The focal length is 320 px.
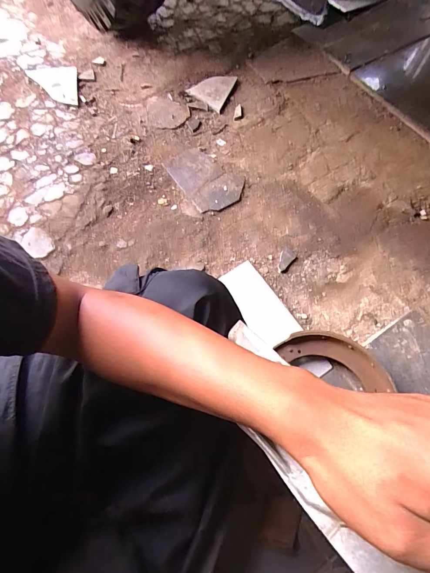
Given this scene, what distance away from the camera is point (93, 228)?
700mm

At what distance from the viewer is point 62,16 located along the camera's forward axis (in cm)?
96.3

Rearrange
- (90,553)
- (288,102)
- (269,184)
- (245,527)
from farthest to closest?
1. (288,102)
2. (269,184)
3. (245,527)
4. (90,553)

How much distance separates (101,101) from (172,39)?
0.913 feet

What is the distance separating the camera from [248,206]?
752mm

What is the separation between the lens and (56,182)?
28.84 inches

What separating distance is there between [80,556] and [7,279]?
314 mm

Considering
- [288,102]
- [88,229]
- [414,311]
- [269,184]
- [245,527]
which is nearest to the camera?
[245,527]

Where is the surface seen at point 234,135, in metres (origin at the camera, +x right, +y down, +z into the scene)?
(0.050, -0.388, 0.834)

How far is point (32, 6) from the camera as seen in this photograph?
3.252 ft

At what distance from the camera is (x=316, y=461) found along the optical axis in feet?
0.639

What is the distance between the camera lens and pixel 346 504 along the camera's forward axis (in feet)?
0.578

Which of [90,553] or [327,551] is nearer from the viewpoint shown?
[90,553]

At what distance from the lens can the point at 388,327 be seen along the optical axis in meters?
0.613

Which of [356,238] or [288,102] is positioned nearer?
[356,238]

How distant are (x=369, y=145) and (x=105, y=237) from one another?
0.680 metres

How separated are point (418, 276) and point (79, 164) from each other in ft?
2.562

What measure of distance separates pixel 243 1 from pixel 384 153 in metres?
0.629

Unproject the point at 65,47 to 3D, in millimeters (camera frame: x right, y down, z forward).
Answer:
(-423, -678, 918)

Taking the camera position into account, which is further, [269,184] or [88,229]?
[269,184]

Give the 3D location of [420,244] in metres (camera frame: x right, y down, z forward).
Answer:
(0.435, -0.090, 0.687)

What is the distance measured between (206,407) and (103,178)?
2.168ft

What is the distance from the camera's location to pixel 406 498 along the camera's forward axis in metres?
0.161
